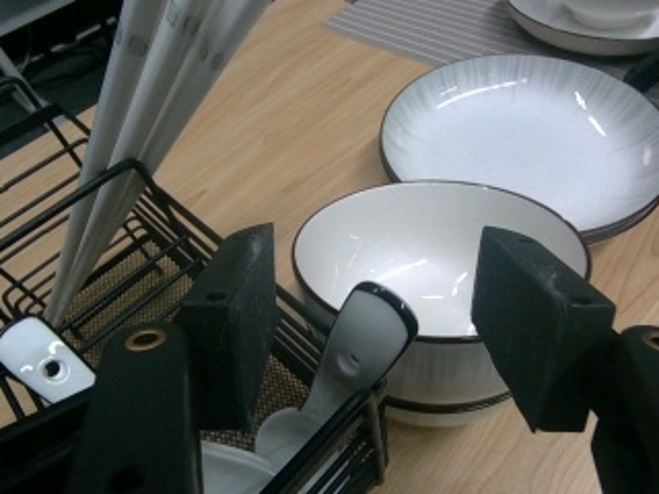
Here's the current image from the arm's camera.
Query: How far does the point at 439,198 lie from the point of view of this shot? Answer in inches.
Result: Roughly 8.9 inches.
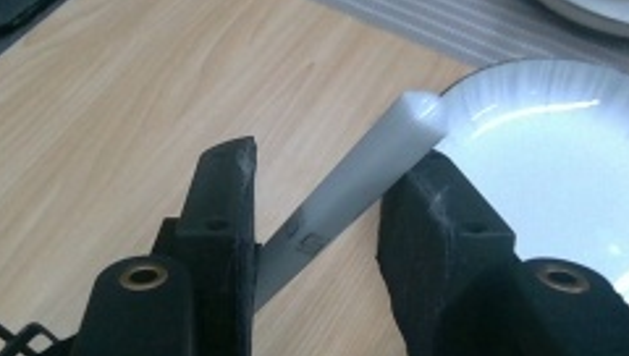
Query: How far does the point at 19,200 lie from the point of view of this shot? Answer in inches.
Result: Roughly 12.8 inches.
